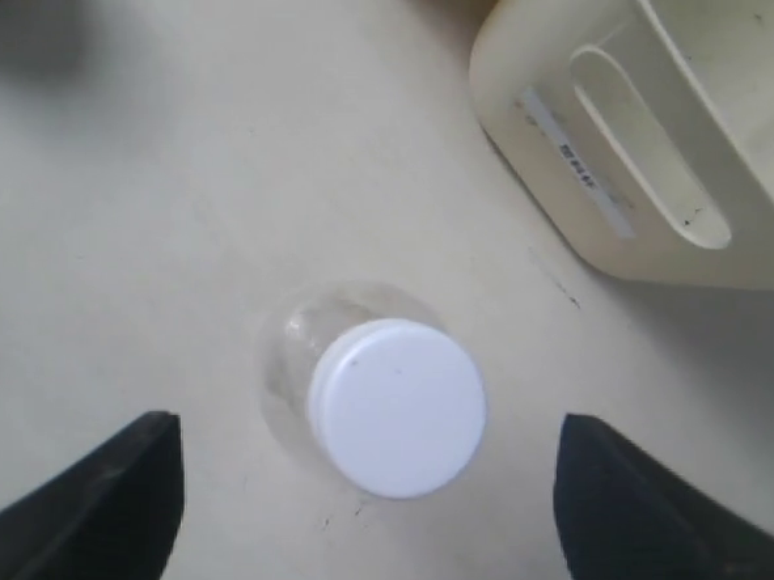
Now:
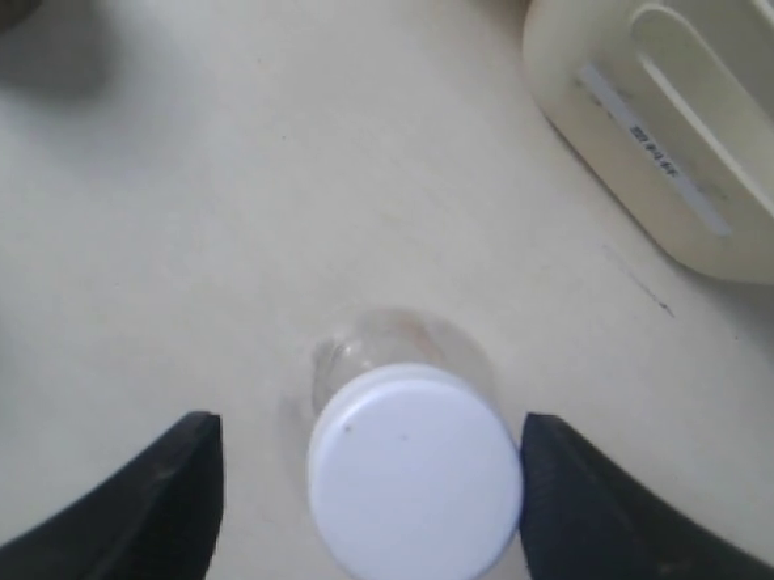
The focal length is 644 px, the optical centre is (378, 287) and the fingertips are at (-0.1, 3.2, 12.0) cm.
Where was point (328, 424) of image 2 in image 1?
[337, 362]
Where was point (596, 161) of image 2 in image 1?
[525, 173]
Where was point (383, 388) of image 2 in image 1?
[380, 332]
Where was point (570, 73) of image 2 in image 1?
[512, 96]
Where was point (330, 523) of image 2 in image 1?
[339, 442]
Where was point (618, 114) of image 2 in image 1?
[551, 133]
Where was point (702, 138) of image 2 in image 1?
[619, 157]
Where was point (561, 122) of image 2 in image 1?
[497, 135]
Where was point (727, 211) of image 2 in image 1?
[633, 218]
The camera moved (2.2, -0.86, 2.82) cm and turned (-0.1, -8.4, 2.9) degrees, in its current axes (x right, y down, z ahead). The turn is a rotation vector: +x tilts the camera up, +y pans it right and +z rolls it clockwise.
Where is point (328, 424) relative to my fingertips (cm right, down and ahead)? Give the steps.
In image 1: (337, 362)
Lens distortion: small
Corrected for the turn = (337, 362) rotated by (0.1, 8.4, -2.9) degrees = (435, 361)
Shift in x = 435 - 328 = 107 px
Pixels from centre = 435 - 378 = 57 px
Depth = (focal length · move right - pixels from centre · move ahead) / shift = (644 · 2.2 - 57 · 2.82) / 107 = (1416.8 - 160.74) / 107 = 1256.06 / 107 = 11.7 cm
Right of the camera = (x - centre x) · depth / focal length = (328 - 378) · 11.7 / 644 = -0.9 cm
Down from the camera = (y - centre y) · depth / focal length = (424 - 287) · 11.7 / 644 = 2.5 cm
From the fingertips = (right, down, depth) - fingertips = (-0.9, 2.5, 11.7) - (-0.1, 3.2, 12.0) = (-0.8, -0.7, -0.3) cm
Between the fingers? yes
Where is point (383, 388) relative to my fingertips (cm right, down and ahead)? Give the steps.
In image 1: (380, 332)
Lens distortion: small
Corrected for the turn = (380, 332) rotated by (0.1, 8.4, -2.9) degrees = (477, 329)
Shift in x = 477 - 383 = 94 px
Pixels from centre = 477 - 378 = 99 px
Depth = (focal length · move right - pixels from centre · move ahead) / shift = (644 · 2.2 - 99 · 2.82) / 94 = (1416.8 - 279.18) / 94 = 1137.62 / 94 = 12.1 cm
Right of the camera = (x - centre x) · depth / focal length = (383 - 378) · 12.1 / 644 = 0.1 cm
Down from the camera = (y - centre y) · depth / focal length = (388 - 287) · 12.1 / 644 = 1.9 cm
From the fingertips = (right, down, depth) - fingertips = (0.1, 1.9, 12.1) - (-0.1, 3.2, 12.0) = (0.2, -1.3, 0.1) cm
Between the fingers? maybe
